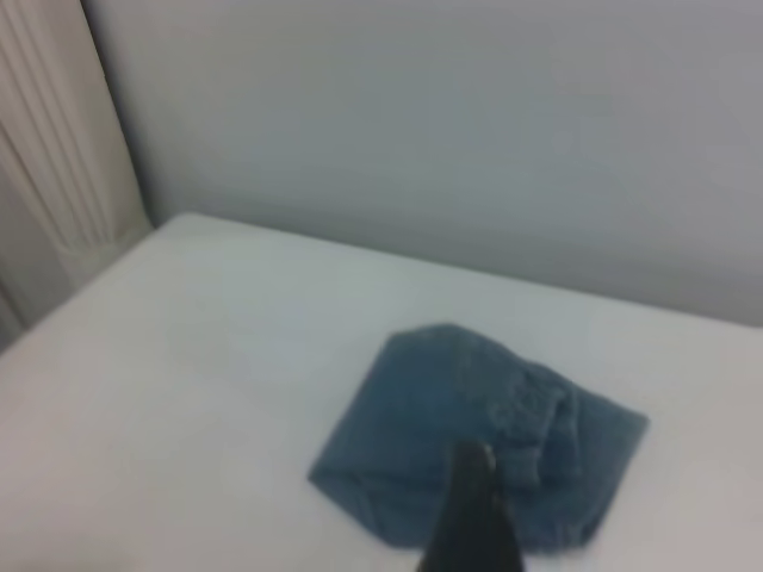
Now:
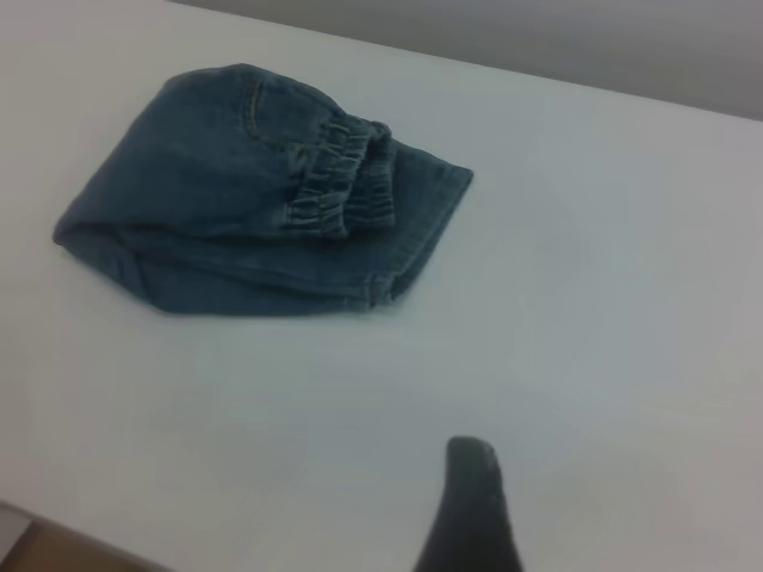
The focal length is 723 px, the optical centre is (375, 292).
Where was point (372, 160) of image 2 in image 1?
[559, 416]
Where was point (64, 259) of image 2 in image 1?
[316, 495]
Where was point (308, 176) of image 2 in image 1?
[507, 435]
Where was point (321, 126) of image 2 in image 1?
[515, 388]
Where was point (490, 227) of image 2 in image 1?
[668, 472]
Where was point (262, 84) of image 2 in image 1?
[464, 346]
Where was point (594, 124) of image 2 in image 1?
[760, 366]
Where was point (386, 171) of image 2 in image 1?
[572, 426]
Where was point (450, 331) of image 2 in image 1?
out of view
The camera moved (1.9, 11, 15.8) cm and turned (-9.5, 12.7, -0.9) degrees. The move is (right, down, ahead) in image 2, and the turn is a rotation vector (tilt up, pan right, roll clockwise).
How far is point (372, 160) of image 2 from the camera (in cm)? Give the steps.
In image 1: (559, 416)
Lens distortion: small
Corrected for the turn = (559, 416) rotated by (9.5, -12.7, 0.9) degrees = (392, 294)
Disparity in y = 294 − 160 = 134 px
Pixels from centre = 294 − 292 = 2 px
Depth = (focal length × move down − pixels from centre × move ahead) ÷ disparity = (723 × 11 − 2 × 15.8) ÷ 134 = (7953 − 31.6) ÷ 134 = 7921.4 ÷ 134 = 59.1 cm
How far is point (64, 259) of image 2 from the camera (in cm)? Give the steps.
In image 1: (316, 495)
Lens distortion: small
Corrected for the turn = (316, 495) rotated by (9.5, -12.7, 0.9) degrees = (151, 374)
Disparity in y = 374 − 259 = 115 px
Pixels from centre = 374 − 292 = 82 px
Depth = (focal length × move down − pixels from centre × move ahead) ÷ disparity = (723 × 11 − 82 × 15.8) ÷ 115 = (7953 − 1295.6) ÷ 115 = 6657.4 ÷ 115 = 57.9 cm
